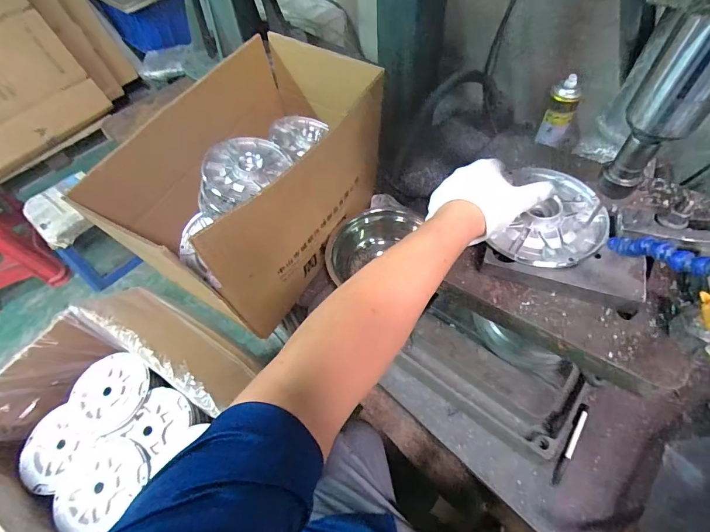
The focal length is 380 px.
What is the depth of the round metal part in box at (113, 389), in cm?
66.5
